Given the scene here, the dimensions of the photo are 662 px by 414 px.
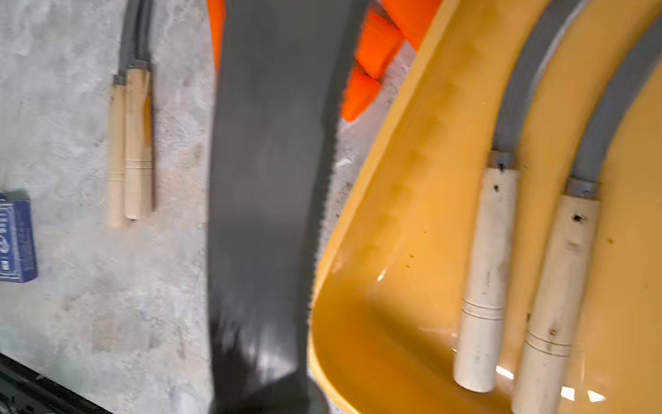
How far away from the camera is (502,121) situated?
0.27 meters

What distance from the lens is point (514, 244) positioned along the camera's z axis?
0.943 ft

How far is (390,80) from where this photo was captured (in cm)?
30.7

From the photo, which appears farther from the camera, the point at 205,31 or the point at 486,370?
the point at 205,31

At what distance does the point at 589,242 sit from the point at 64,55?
0.48 metres

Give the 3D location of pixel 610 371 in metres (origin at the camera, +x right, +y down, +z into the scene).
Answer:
(0.158, 0.089, 0.280)

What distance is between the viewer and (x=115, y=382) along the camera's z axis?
0.44 meters

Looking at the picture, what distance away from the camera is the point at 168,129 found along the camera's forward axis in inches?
15.11

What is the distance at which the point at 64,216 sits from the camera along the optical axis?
1.472 ft

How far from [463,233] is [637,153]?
97mm

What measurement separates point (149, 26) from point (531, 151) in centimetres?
32.6

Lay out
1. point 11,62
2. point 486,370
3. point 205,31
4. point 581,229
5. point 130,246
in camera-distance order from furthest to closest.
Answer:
point 11,62, point 130,246, point 205,31, point 486,370, point 581,229

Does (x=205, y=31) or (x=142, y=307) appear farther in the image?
(x=142, y=307)

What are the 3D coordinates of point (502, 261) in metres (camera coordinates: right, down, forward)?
(0.097, 0.030, 0.273)

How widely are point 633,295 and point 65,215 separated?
49.7 cm

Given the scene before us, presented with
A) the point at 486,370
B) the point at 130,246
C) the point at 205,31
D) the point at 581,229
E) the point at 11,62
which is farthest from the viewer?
the point at 11,62

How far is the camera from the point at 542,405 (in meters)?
0.27

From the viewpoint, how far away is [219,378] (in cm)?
6.0

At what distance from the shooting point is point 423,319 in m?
0.31

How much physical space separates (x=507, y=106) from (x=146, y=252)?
1.079 ft

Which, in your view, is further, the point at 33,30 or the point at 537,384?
the point at 33,30

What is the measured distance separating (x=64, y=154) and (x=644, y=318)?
19.93 inches

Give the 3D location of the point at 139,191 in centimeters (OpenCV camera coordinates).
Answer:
(-17.6, -1.3, 37.6)
